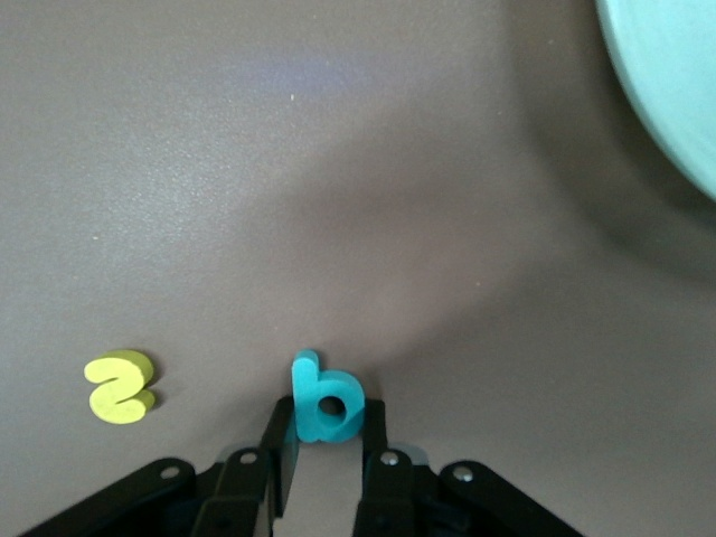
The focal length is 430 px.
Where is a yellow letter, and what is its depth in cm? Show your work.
Location: (123, 371)
Edges: (117, 350), (122, 423)
Size in pixels = sqrt((122 - 117)^2 + (423 - 350)^2) = 73 px
Real size: about 2.5 cm
Depth = focal length * real size / size in pixels = 430 * 2.5 / 73 = 14.7 cm
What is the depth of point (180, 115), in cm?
13.8
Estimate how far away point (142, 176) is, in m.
0.141
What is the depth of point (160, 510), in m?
0.101
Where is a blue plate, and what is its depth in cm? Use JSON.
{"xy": [660, 39], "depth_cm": 12.3}
